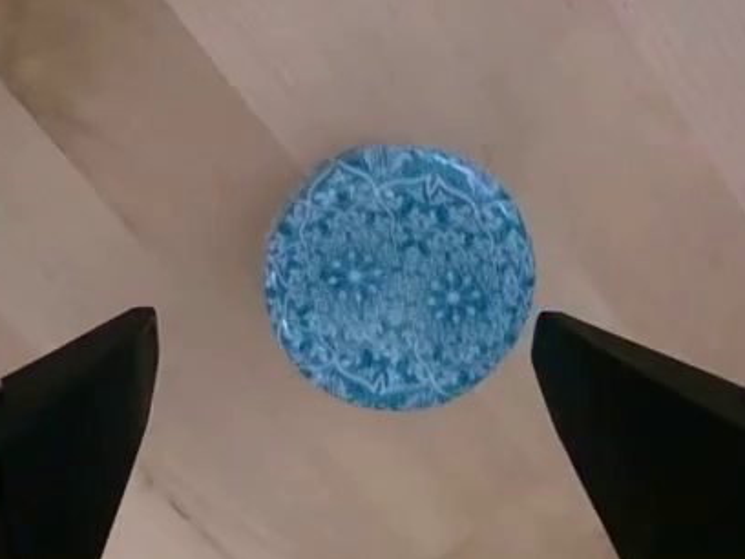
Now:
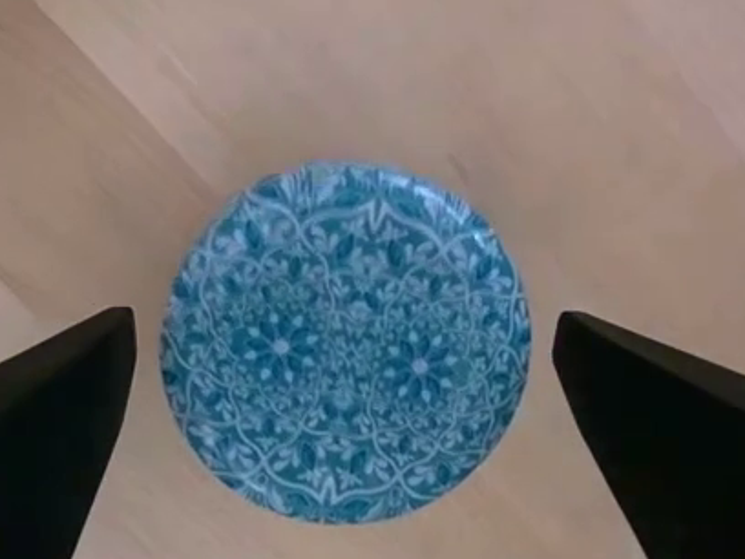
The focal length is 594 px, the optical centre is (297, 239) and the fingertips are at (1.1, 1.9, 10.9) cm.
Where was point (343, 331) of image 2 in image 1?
[400, 268]
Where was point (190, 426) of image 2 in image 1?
[284, 330]
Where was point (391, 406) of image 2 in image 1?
[430, 325]
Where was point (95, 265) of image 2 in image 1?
[198, 212]
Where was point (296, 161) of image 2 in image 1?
[359, 140]
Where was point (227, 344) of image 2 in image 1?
[316, 271]
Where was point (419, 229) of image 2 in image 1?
[461, 197]
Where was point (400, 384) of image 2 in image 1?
[438, 309]
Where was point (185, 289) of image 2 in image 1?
[288, 229]
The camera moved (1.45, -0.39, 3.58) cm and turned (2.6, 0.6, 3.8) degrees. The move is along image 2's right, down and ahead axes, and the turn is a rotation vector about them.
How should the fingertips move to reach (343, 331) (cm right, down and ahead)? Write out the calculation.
Match in image 1: (400, 268)
Lens distortion: small
Corrected for the turn = (400, 268) rotated by (-2.6, -0.6, -3.8) degrees = (396, 288)
Parallax in x = 396 - 343 = 53 px
Pixels from centre = 396 - 297 = 99 px
Depth = (focal length · move right - pixels from centre · move ahead) / parallax = (594 · 1.45 - 99 · 3.58) / 53 = (861.3 - 354.42) / 53 = 506.88 / 53 = 9.6 cm
Right of the camera = (x - centre x) · depth / focal length = (343 - 297) · 9.6 / 594 = 0.7 cm
Down from the camera = (y - centre y) · depth / focal length = (331 - 239) · 9.6 / 594 = 1.5 cm
From the fingertips = (right, down, depth) - fingertips = (0.7, 1.5, 9.6) - (1.1, 1.9, 10.9) = (-0.4, -0.4, -1.3) cm
Between the fingers? yes
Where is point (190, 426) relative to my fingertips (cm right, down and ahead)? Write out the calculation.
Match in image 1: (284, 330)
Lens distortion: small
Corrected for the turn = (284, 330) rotated by (-2.6, -0.6, -3.8) degrees = (285, 359)
Parallax in x = 285 - 190 = 95 px
Pixels from centre = 285 - 297 = -12 px
Depth = (focal length · move right - pixels from centre · move ahead) / parallax = (594 · 1.45 - (-12) · 3.58) / 95 = (861.3 - (-42.96)) / 95 = 904.26 / 95 = 9.5 cm
Right of the camera = (x - centre x) · depth / focal length = (190 - 297) · 9.5 / 594 = -1.7 cm
Down from the camera = (y - centre y) · depth / focal length = (426 - 239) · 9.5 / 594 = 3.0 cm
From the fingertips = (right, down, depth) - fingertips = (-1.7, 3.0, 9.5) - (1.1, 1.9, 10.9) = (-2.8, 1.1, -1.4) cm
Between the fingers? maybe
